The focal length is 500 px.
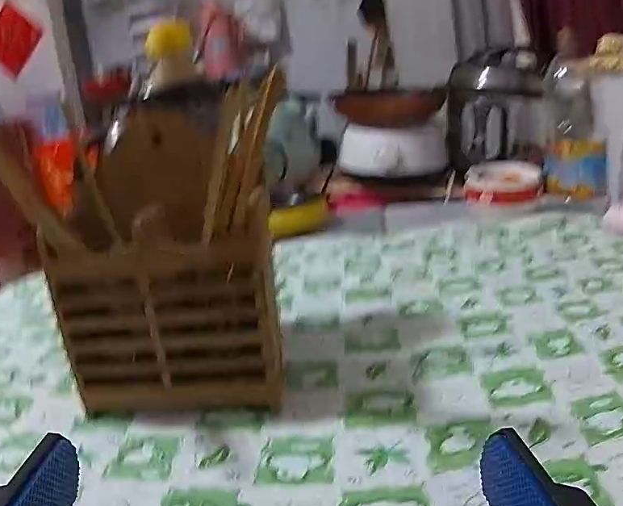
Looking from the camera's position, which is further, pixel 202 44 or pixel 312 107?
pixel 202 44

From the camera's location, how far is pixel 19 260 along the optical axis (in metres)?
1.926

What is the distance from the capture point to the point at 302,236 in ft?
2.484

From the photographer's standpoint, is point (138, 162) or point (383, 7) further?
point (383, 7)

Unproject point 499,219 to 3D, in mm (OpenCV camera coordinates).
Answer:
(272, -52, 683)

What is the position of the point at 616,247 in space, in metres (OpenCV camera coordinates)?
(0.373, -0.014, 0.527)

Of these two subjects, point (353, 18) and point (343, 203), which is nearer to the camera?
point (343, 203)

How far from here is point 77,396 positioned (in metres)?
0.338

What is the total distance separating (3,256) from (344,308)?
6.165 ft

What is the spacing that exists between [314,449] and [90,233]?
0.215m

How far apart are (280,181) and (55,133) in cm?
185.6

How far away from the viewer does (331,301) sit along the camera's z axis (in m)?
0.477

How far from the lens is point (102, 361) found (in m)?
0.303

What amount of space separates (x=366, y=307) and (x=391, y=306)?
2.3cm

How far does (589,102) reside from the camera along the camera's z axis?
684 millimetres

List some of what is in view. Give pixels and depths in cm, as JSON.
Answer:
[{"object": "rice cooker", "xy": [490, 119], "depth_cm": 89.4}]

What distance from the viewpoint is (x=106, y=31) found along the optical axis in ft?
7.840

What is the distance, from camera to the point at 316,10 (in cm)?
230.2
